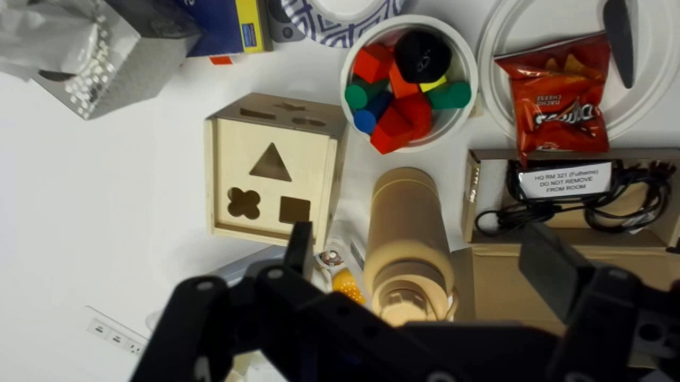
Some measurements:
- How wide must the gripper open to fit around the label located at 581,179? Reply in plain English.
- About 3.9 centimetres.
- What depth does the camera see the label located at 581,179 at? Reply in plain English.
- The camera is 48.6 centimetres from the label located at 581,179.
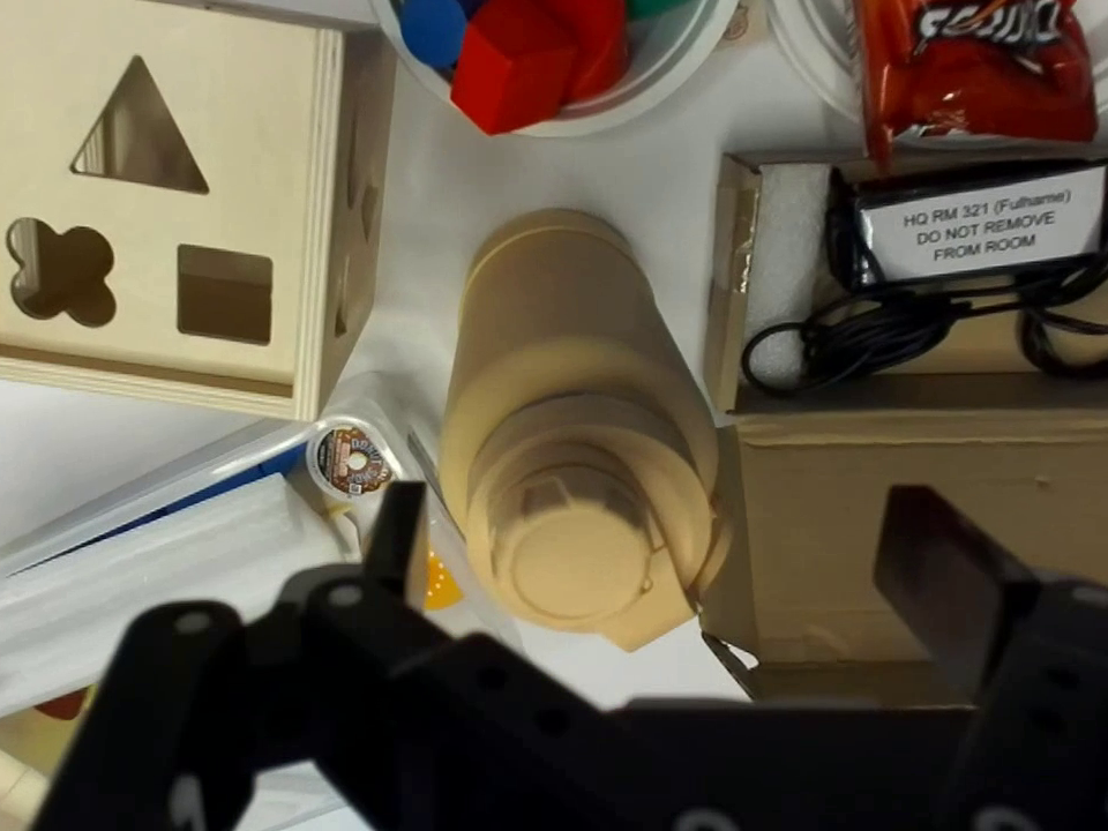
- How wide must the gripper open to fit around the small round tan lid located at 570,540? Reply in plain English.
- About 4.0 centimetres.
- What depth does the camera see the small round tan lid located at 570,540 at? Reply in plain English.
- The camera is 21.0 centimetres from the small round tan lid located at 570,540.
